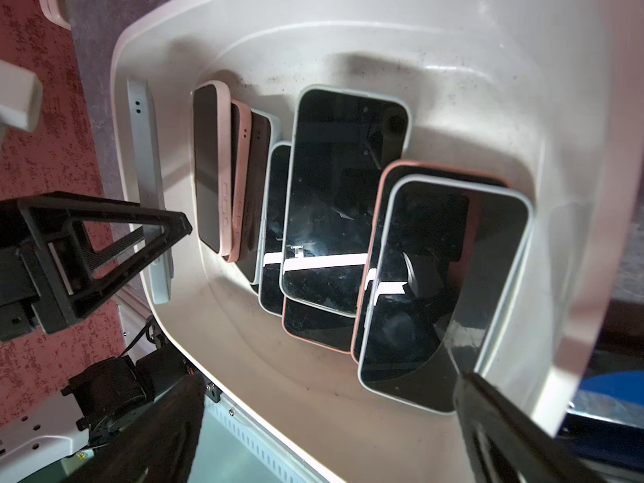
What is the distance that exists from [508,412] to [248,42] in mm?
245

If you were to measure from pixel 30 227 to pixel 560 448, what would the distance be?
0.743 ft

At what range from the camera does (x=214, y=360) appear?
0.278 metres

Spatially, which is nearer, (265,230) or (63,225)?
(63,225)

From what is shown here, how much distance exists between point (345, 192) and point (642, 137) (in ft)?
0.440

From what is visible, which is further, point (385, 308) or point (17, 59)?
point (17, 59)

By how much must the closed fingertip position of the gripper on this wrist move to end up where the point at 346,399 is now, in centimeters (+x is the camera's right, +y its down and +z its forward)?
(1.9, 7.8, 14.0)

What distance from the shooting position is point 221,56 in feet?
0.745

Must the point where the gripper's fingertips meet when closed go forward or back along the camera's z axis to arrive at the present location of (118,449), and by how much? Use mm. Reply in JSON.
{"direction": "back", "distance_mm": 32}

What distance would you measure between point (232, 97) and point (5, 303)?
0.713 ft

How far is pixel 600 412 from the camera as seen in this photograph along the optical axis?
13.8cm

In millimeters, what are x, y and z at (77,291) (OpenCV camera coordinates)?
(-141, 27, 159)

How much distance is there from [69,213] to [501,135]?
0.245m

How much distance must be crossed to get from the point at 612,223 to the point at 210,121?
10.81 inches

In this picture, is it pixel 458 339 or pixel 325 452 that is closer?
pixel 458 339

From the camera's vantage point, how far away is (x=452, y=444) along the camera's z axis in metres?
0.181

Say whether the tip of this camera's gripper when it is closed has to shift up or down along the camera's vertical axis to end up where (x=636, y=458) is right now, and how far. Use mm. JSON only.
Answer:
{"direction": "down", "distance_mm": 47}

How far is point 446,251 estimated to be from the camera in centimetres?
16.0

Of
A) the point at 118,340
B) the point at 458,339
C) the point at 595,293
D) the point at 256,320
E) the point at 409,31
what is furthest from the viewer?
the point at 118,340

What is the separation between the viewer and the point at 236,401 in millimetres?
246

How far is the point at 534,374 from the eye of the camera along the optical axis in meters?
0.111

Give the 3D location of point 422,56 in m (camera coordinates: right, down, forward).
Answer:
(0.061, -0.103, 0.160)

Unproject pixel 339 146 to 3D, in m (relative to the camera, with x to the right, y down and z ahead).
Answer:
(0.012, -0.058, 0.177)

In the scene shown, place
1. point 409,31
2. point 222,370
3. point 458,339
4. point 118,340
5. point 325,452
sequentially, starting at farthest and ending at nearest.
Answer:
point 118,340 → point 222,370 → point 325,452 → point 458,339 → point 409,31

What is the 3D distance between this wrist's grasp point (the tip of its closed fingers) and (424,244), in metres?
0.101

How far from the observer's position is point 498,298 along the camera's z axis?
16.0cm

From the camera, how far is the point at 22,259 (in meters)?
0.146
